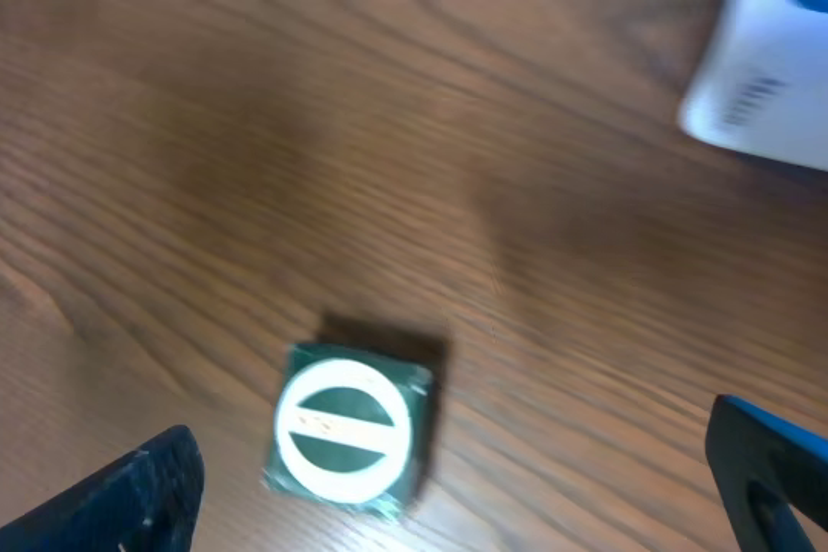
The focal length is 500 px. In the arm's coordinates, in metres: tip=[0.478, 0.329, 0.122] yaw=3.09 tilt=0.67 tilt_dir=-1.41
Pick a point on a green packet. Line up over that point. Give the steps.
Green packet: pixel (347, 454)
Where the gripper would land: (486, 418)
Error right in the picture ≈ -0.054 m
Error up in the picture ≈ -0.013 m
Picture right, in the arm's axes = (cos(yaw), sin(yaw)) = (cos(3.09), sin(3.09)) = (-0.999, 0.052)
Picture up, in the arm's axes = (-sin(yaw), cos(yaw)) = (-0.052, -0.999)
Move = error right × picture right + error up × picture up = -0.054 × (-0.999, 0.052) + (-0.013) × (-0.052, -0.999) = (0.055, 0.010) m
Target = tip + move = (0.478, 0.329) + (0.055, 0.010) = (0.533, 0.339) m
Distance to move = √(0.055² + 0.010²) = 0.056 m
Lined up before moving (within 0.02 m)? 0.056 ≥ 0.02, so no
